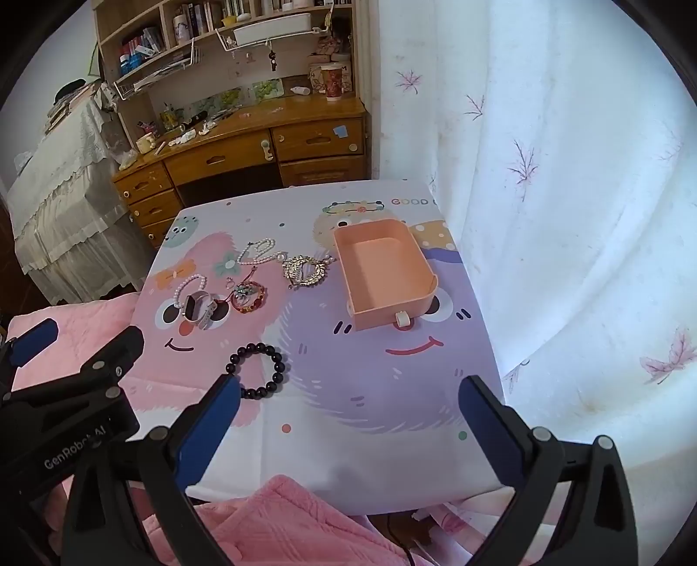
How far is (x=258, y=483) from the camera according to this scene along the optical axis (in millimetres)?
270

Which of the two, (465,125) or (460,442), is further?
(465,125)

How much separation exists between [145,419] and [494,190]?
2.025 feet

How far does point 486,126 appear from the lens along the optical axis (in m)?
0.243

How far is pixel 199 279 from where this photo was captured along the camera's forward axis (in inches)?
18.19

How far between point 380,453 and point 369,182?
57.0 cm

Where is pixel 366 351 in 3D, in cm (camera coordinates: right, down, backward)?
(2.3, 7.3, -36.8)

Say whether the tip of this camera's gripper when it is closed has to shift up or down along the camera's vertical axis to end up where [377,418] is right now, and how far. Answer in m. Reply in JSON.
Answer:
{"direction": "down", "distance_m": 0.115}

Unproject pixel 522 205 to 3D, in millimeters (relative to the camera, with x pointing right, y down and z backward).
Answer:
(186, -101, -229)

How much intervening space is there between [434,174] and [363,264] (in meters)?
0.270

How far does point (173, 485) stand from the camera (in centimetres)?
4.5

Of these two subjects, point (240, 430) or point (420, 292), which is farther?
point (420, 292)

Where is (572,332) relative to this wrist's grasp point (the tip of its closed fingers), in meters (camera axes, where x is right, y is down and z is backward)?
(0.214, -0.005, -0.060)

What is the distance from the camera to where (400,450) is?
11.42 inches

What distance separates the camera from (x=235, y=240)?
20.22 inches

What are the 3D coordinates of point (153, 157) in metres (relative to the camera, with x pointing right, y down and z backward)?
(-0.833, -0.605, -0.779)

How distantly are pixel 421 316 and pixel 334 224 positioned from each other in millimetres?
257

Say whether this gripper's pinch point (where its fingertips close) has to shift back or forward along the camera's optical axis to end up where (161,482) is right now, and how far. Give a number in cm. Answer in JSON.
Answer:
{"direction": "back", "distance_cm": 8.5}

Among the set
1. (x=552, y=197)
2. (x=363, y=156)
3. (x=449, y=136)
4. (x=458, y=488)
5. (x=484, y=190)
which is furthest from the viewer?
(x=363, y=156)

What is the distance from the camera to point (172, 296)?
17.48 inches

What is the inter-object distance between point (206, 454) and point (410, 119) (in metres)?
0.678

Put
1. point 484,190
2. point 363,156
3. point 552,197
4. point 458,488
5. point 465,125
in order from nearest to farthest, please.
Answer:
point 552,197, point 458,488, point 484,190, point 465,125, point 363,156

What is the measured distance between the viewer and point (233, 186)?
0.986m

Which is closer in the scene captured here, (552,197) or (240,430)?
(552,197)

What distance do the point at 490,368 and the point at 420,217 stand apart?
0.334 metres

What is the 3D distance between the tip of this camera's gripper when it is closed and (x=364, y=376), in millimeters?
230

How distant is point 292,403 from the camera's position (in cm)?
33.1
